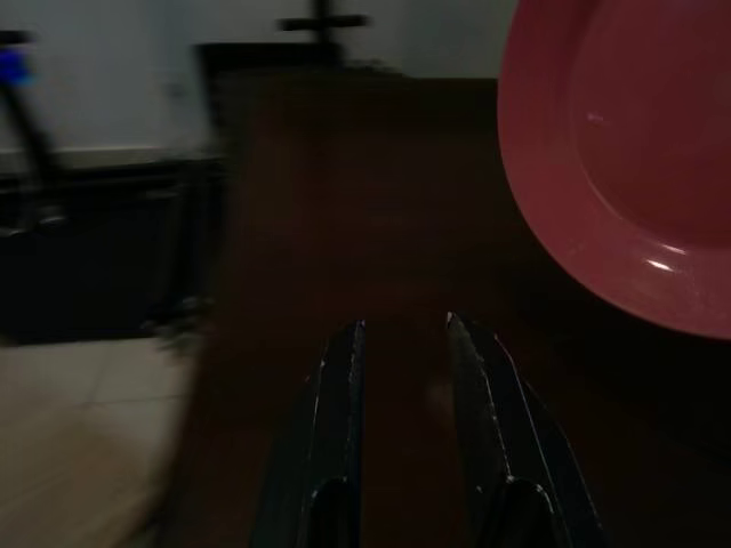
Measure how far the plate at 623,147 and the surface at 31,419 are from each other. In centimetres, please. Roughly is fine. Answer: 110 cm.
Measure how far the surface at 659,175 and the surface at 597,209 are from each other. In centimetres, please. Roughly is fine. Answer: 3 cm.
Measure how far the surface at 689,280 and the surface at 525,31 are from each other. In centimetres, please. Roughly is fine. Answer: 15 cm.
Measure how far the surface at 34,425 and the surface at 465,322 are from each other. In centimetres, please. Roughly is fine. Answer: 108 cm.
